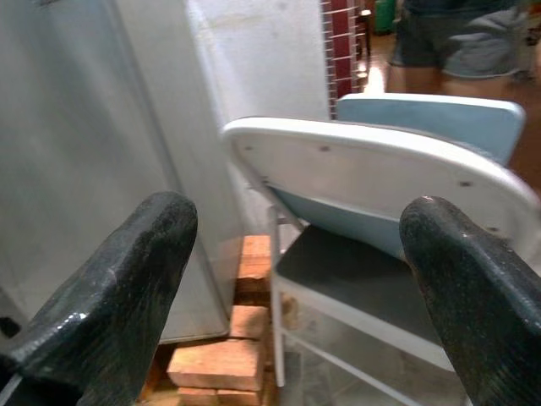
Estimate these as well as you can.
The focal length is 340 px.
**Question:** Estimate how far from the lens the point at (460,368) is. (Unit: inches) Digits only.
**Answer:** 3.0

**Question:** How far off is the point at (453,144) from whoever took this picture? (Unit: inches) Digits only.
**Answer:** 13.1

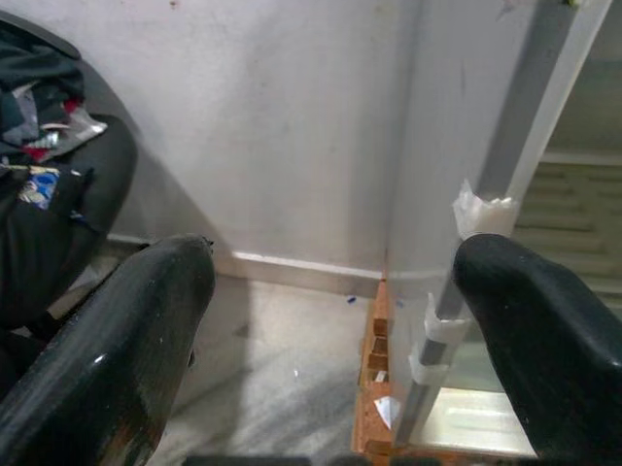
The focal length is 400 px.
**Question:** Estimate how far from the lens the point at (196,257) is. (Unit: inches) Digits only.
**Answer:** 3.5

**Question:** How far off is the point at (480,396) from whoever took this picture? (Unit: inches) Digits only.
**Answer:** 22.9

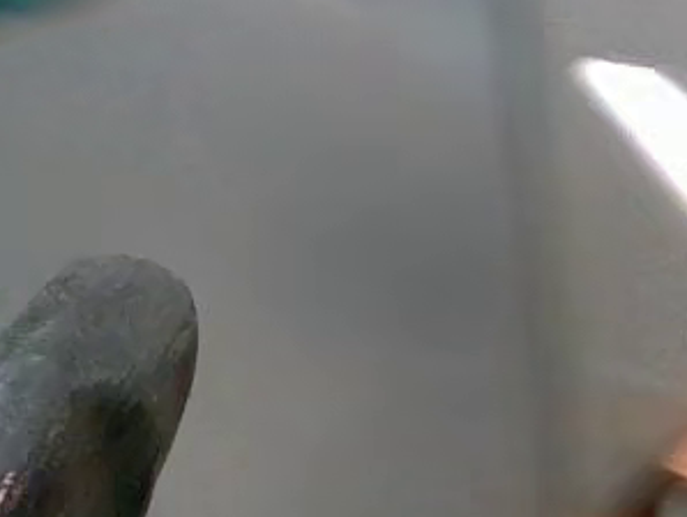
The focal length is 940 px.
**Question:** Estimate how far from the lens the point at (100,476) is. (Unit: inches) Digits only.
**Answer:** 2.9

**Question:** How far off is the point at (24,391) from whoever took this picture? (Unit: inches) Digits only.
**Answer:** 2.8

